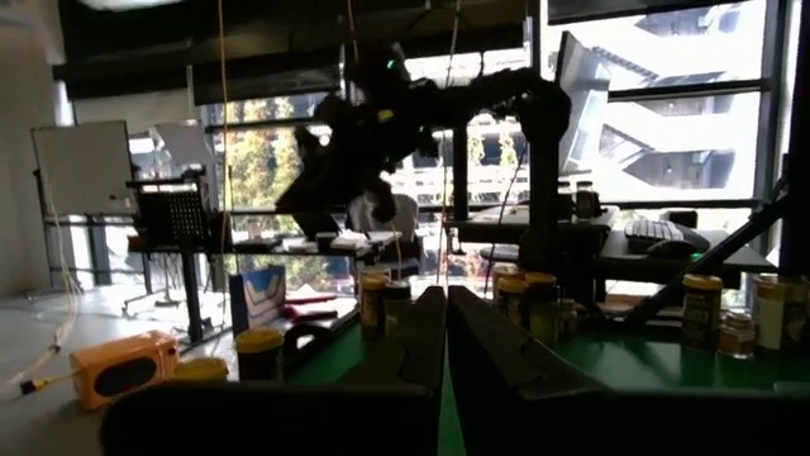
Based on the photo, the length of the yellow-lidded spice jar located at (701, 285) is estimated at 10.9 cm.
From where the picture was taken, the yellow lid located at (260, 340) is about 43.4 cm away.
